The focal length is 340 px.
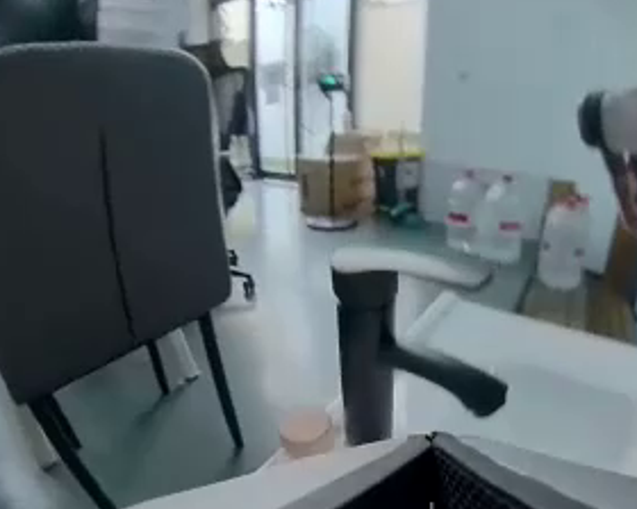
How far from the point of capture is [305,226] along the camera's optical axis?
270.8cm

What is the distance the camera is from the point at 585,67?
1.78m

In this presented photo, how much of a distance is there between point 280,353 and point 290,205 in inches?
88.36

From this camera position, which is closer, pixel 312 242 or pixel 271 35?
pixel 312 242

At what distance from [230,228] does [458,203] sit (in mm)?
1684

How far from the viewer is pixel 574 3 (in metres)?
1.68

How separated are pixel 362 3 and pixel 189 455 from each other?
379.3 cm

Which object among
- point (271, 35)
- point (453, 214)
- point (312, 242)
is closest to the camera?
point (453, 214)

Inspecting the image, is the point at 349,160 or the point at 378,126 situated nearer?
the point at 349,160

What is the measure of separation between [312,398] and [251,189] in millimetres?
3338

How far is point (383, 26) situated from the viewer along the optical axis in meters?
2.96

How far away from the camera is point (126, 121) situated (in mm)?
391

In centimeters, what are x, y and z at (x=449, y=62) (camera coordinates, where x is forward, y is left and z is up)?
(244.3, -98.1, 158.8)

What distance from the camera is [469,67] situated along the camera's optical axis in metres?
2.35

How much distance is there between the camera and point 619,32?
5.054 ft

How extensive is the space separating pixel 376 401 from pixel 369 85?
139.62 inches

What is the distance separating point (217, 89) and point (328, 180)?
1449 mm

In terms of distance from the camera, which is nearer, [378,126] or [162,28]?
[378,126]

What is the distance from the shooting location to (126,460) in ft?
2.68

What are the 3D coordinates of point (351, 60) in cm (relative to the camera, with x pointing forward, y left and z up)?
(327.0, -25.6, 198.4)

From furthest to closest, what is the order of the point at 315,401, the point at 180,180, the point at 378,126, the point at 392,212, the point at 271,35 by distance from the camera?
1. the point at 271,35
2. the point at 378,126
3. the point at 392,212
4. the point at 315,401
5. the point at 180,180

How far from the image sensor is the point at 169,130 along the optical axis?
0.44 metres

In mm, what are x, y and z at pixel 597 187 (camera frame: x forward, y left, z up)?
(1957, -2006, 531)
